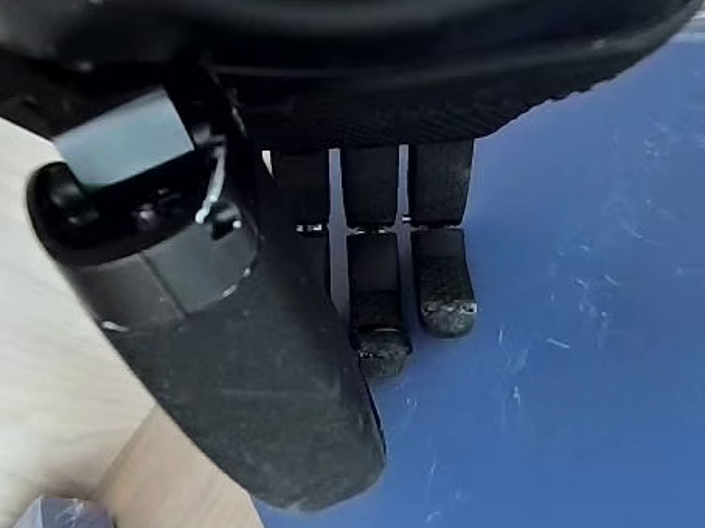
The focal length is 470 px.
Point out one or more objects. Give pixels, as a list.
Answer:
- blue folder (632,343)

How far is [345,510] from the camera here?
0.383 ft

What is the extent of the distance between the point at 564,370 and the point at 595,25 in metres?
0.074

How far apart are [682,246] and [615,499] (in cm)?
5.5

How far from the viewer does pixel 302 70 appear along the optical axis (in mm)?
59

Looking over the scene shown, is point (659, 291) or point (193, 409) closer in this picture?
point (193, 409)

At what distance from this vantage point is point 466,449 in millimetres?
110

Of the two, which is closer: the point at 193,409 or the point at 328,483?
the point at 193,409

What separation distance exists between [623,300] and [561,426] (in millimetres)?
31

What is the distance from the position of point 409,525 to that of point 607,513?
0.133ft

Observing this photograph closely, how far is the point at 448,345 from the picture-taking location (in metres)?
0.123

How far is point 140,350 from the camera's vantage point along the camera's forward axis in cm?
5.9

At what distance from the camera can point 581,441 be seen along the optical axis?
0.326ft

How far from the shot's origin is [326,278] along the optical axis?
12.6 centimetres

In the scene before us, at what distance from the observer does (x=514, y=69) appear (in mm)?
62

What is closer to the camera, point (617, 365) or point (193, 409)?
point (193, 409)

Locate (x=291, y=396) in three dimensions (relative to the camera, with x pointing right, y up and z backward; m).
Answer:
(-0.010, -0.021, -0.074)

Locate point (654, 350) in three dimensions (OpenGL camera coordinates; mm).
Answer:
(61, -18, -100)
